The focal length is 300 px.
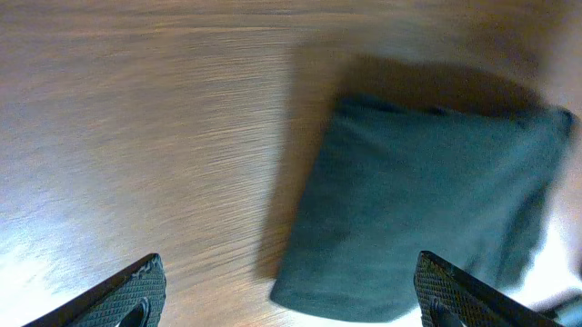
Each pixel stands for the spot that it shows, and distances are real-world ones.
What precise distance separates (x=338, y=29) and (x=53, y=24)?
0.14 m

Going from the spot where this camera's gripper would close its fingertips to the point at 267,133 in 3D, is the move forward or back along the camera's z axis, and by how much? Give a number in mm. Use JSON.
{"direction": "forward", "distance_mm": 88}

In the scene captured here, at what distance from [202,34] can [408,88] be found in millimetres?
145

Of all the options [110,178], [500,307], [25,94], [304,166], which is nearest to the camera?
[500,307]

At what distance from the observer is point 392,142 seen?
0.707 ft

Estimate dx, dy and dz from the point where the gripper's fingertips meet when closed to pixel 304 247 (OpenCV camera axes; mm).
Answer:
(10, 32, 136)

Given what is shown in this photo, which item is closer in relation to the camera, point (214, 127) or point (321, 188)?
point (214, 127)

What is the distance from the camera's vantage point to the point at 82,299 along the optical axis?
6.4 centimetres

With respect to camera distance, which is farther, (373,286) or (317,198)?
(373,286)

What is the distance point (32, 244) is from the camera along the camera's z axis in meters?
0.16

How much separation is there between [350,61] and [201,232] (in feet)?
0.48

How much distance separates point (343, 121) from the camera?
19.8 cm

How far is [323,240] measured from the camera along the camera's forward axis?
231 mm

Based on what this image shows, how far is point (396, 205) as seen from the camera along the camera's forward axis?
240mm

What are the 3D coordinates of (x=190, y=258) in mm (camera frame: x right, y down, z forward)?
(-69, 64, 200)

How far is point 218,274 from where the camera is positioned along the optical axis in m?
0.22

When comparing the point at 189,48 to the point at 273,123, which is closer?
the point at 189,48

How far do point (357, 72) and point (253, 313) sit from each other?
20.9cm

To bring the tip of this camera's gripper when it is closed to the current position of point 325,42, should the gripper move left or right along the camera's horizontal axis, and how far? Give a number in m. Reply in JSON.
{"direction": "right", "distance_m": 0.020}

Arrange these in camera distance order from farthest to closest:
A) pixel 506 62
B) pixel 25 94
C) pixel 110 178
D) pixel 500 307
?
pixel 506 62, pixel 110 178, pixel 25 94, pixel 500 307

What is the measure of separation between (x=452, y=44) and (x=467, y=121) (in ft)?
0.20

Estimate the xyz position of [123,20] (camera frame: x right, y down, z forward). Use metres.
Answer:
(-0.076, -0.065, 0.132)

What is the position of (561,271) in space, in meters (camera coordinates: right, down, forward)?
(0.478, 0.191, 0.519)

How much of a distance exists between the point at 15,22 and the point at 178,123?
7.4 cm

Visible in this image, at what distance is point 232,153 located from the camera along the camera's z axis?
18.0 cm

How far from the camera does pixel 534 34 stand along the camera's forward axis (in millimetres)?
239

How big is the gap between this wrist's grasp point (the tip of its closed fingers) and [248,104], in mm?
105
